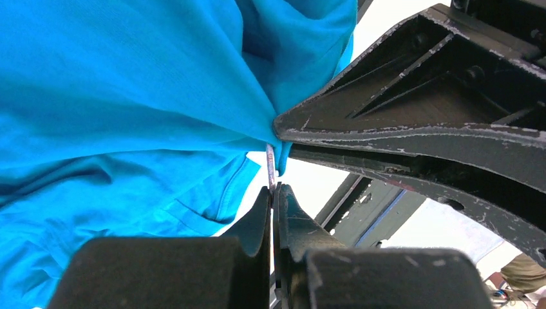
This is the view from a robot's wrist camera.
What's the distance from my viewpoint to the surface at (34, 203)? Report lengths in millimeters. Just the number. 225
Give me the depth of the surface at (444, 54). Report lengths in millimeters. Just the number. 108
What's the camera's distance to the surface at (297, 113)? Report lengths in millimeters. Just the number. 129
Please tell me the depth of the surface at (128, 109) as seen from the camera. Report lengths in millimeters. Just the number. 190
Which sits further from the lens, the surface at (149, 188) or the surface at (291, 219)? surface at (149, 188)
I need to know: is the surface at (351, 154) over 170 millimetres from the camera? no
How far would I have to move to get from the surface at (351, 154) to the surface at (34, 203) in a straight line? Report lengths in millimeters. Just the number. 255
